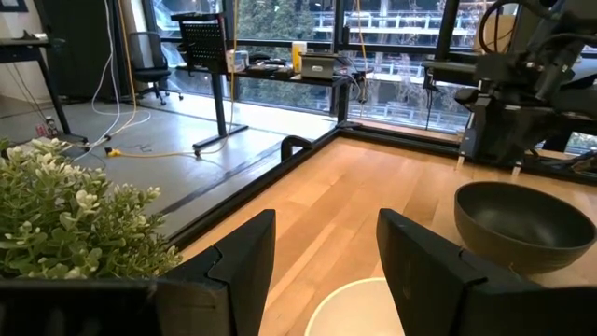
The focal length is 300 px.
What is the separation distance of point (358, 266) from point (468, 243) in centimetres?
14.7

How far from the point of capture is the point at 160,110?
146.12 inches

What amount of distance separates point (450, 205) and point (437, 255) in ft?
1.667

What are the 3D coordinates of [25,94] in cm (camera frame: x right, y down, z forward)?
(-312.6, -86.6, 339.0)

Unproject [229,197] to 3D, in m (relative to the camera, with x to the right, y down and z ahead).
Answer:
(-0.121, 0.045, 0.512)

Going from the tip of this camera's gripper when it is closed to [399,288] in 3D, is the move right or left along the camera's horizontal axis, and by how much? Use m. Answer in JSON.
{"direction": "right", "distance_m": 0.018}

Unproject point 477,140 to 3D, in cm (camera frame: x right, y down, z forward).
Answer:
(42.0, -7.3, 71.6)

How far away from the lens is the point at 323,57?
1.972 metres

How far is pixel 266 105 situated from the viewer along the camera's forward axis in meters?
3.648

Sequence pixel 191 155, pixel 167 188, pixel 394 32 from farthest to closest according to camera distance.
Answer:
1. pixel 394 32
2. pixel 191 155
3. pixel 167 188

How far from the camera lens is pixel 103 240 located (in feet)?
0.643

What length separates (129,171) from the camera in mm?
2320

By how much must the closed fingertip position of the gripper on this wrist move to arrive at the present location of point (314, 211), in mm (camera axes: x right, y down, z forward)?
(12, 48, 394)

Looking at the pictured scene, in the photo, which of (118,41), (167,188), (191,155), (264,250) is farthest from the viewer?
(118,41)

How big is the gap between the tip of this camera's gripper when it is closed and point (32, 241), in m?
0.167

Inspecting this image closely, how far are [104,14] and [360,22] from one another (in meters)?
2.639

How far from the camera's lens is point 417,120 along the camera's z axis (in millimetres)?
3133

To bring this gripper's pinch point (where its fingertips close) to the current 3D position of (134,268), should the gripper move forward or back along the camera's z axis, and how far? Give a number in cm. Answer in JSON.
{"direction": "forward", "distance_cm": 10.0}

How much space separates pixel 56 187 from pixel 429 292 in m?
0.203

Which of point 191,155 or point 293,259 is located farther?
point 191,155

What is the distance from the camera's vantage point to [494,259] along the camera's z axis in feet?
1.187

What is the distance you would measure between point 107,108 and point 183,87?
972mm

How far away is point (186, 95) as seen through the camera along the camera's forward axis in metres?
3.937

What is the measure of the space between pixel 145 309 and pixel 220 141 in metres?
2.998

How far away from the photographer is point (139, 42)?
137.39 inches

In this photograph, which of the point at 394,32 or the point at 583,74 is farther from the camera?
the point at 394,32

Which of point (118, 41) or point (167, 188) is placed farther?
point (118, 41)
